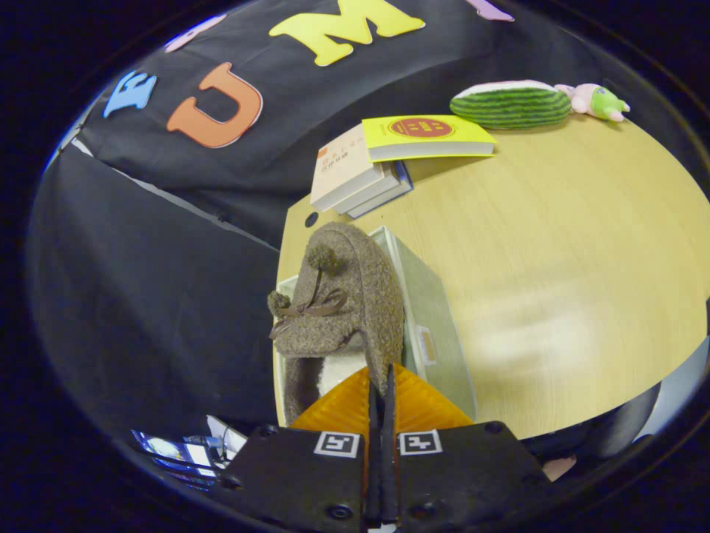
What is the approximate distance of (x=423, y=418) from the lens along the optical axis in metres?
0.079

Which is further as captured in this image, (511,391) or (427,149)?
(427,149)

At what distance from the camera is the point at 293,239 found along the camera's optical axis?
0.754 m

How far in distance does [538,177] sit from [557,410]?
437 mm

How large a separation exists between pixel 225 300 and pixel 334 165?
719mm

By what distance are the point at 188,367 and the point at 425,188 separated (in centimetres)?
102.0

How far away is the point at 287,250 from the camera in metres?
0.762

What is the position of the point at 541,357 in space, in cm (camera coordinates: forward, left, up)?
(23.0, -24.4, -13.8)

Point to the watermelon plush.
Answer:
(510, 104)

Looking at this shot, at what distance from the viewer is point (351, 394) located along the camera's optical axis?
10.5 centimetres

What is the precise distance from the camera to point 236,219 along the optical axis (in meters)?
0.966

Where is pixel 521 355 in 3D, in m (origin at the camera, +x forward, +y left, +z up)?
(0.250, -0.223, -0.138)

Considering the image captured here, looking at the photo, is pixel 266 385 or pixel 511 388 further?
pixel 266 385

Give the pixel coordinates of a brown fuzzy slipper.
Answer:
(342, 311)

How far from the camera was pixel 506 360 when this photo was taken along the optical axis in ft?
0.862

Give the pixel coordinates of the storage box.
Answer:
(427,311)

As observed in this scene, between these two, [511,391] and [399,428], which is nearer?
[399,428]

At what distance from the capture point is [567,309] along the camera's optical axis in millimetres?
227

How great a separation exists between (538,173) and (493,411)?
0.462 metres

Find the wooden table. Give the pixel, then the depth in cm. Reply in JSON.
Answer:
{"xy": [563, 259], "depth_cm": 25.1}

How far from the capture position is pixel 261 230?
1.050m
